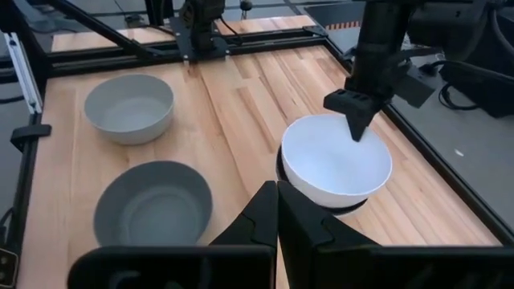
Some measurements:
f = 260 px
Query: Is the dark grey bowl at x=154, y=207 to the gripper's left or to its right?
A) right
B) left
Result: B
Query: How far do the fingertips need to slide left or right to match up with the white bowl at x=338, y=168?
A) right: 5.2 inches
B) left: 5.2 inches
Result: A
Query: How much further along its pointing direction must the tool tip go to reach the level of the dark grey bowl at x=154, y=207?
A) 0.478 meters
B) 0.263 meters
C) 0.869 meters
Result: B
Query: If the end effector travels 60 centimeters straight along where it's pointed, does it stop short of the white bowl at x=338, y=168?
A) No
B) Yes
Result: A
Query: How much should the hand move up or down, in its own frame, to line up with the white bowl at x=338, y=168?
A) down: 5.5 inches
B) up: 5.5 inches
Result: A
